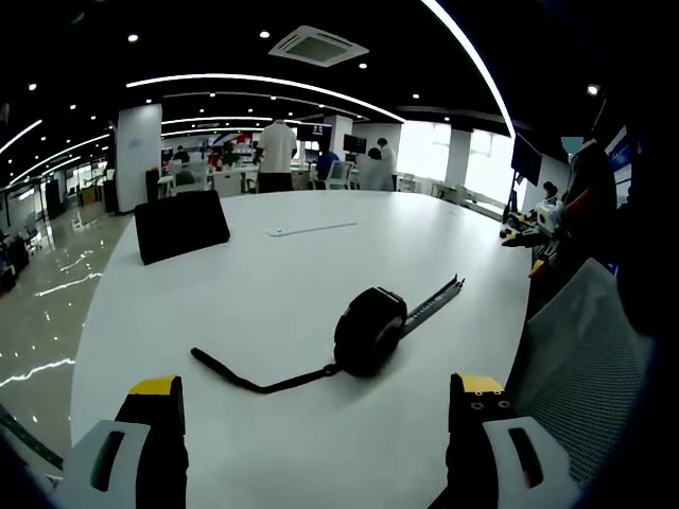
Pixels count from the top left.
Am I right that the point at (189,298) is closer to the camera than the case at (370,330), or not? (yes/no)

no

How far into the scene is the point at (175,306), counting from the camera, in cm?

The point at (175,306) appears at a camera distance of 29.0 centimeters.

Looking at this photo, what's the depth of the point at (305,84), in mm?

From the lens, the point at (305,84) is about 3541 millimeters away.

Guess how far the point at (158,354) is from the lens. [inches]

The depth of the point at (158,354) is 8.2 inches.

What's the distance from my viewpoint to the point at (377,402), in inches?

In camera coordinates, the point at (377,402) has a depth of 7.8 inches.

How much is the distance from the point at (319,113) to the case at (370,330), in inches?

The actual distance between the point at (319,113) and the case at (370,330) is close to 309.6 inches.

